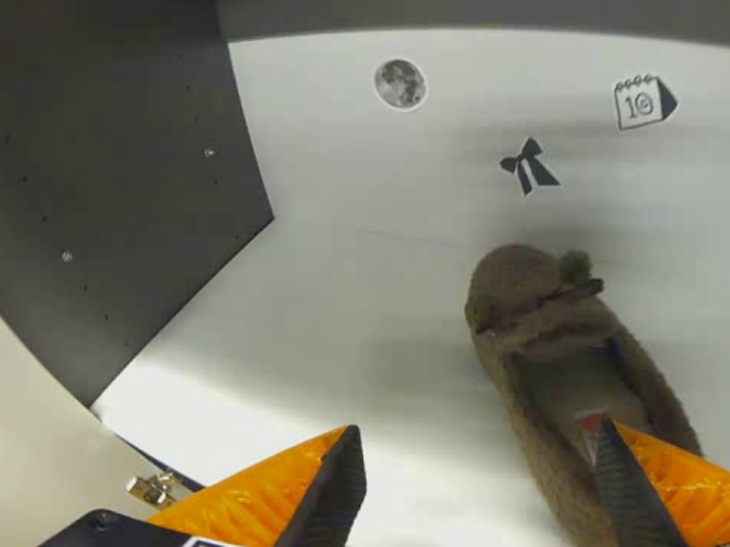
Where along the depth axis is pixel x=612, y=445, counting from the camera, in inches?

4.7 in, roughly.

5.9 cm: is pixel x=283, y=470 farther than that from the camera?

yes

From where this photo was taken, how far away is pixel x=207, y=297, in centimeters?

42.0 cm.

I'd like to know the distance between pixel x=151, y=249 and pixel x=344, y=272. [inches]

I get 6.5 in.

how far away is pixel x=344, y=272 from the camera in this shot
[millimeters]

I'd say 414 mm.

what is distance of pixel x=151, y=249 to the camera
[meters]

The depth is 0.366 m.

